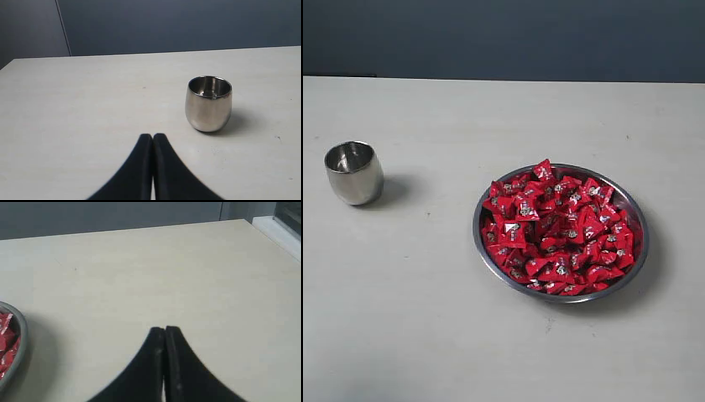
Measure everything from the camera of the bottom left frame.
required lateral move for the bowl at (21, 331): Left
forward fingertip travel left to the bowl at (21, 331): 17.9 cm
